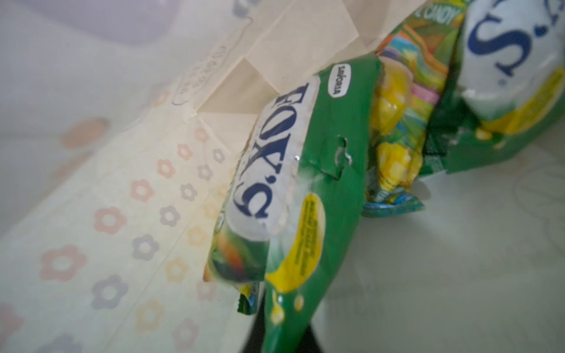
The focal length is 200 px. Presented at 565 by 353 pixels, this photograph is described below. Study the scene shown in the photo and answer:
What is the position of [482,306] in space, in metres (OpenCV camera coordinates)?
(0.082, 0.050, 0.081)

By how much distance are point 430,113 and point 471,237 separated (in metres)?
0.06

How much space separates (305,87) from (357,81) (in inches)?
0.97

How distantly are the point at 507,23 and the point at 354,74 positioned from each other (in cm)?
5.3

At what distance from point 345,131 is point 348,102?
0.51 inches

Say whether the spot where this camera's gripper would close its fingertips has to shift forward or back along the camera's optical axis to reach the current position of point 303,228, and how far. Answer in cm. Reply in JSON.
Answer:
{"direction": "back", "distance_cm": 2.9}

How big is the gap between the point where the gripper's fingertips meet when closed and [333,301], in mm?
45

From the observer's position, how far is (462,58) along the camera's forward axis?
8.1cm

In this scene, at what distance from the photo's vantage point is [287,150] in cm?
7.8

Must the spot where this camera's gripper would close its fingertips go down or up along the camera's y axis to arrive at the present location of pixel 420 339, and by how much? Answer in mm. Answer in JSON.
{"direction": "down", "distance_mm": 18}

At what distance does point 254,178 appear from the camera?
0.261ft

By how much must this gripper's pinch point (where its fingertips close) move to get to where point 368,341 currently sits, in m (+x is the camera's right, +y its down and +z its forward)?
(0.043, 0.028, 0.004)

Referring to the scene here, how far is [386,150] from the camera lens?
0.09 metres

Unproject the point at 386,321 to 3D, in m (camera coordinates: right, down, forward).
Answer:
(0.053, 0.068, 0.098)

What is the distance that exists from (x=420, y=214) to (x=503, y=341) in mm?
53

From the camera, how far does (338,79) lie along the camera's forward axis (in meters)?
0.09

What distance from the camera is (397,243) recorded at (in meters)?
0.11

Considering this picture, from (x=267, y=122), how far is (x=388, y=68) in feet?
0.20

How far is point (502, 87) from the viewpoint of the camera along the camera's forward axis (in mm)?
75

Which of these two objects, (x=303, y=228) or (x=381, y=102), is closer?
(x=303, y=228)

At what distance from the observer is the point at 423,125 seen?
0.09 m

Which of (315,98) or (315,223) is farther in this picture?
(315,98)

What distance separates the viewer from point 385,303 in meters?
0.10

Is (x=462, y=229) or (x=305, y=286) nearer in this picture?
(x=305, y=286)

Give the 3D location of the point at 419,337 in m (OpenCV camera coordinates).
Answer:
(0.062, 0.068, 0.088)
